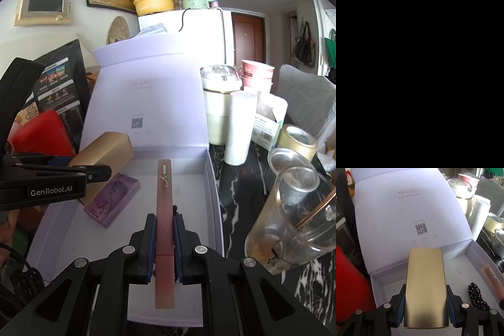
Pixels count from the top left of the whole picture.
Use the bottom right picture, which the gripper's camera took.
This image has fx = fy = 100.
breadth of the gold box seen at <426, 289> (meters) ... 0.043
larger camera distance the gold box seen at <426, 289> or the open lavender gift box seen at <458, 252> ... open lavender gift box
